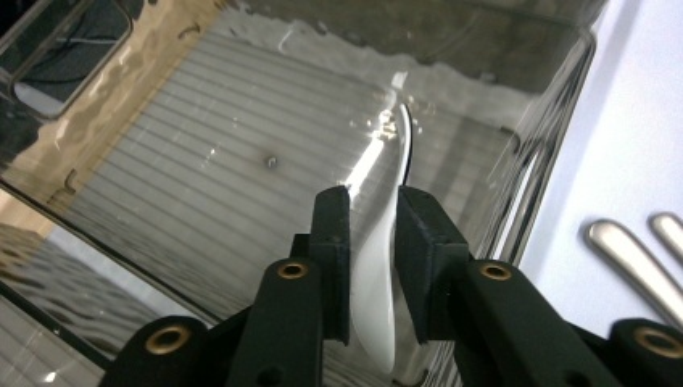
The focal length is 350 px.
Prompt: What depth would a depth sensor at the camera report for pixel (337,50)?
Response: 23.6 cm

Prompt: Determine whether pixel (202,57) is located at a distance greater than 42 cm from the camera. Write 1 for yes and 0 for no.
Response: 0

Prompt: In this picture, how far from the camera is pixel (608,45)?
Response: 20.8 cm

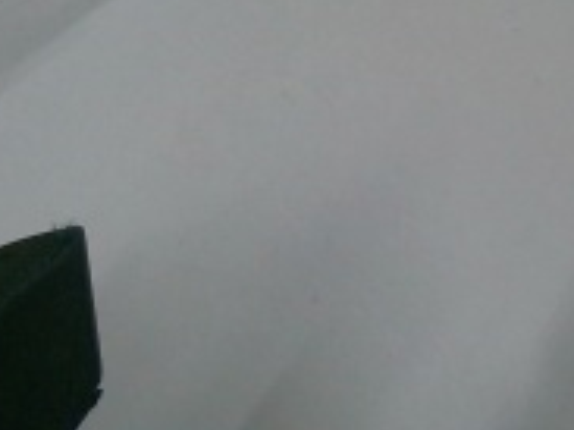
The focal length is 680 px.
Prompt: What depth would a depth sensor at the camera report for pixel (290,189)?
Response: 16.2 cm

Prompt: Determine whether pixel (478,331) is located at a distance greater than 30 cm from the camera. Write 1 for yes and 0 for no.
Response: 0

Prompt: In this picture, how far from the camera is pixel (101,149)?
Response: 17.0 cm

